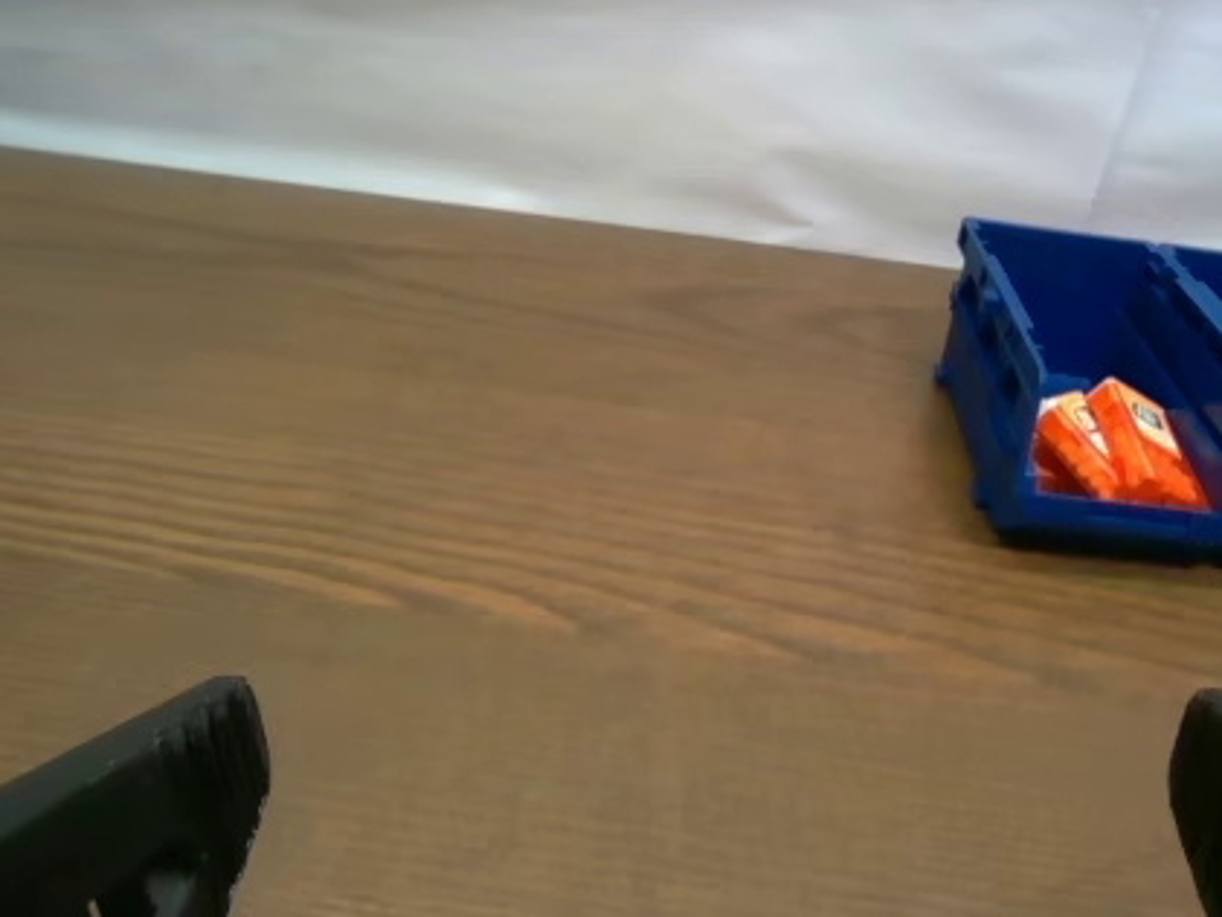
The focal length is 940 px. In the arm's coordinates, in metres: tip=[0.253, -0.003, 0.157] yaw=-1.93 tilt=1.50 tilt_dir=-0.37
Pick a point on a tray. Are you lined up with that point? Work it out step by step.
Tray: pixel (1069, 517)
Going straight down, the gripper lands: below the image
Error right in the image ≈ 0.143 m
Error up in the image ≈ 0.230 m
Image right, in the arm's axes = (cos(yaw), sin(yaw)) = (cos(-1.93), sin(-1.93)) = (-0.352, -0.936)
Image up, in the arm's axes = (-sin(yaw), cos(yaw)) = (0.936, -0.352)
Move = error right × image right + error up × image up = 0.143 × (-0.352, -0.936) + 0.230 × (0.936, -0.352) = (0.165, -0.215) m
Target = tip + move = (0.253, -0.003) + (0.165, -0.215) = (0.418, -0.218) m
Length of the move = √(0.165² + (-0.215)²) = 0.271 m
Lined up (within 0.02 m)? 0.271 ≥ 0.02, so no
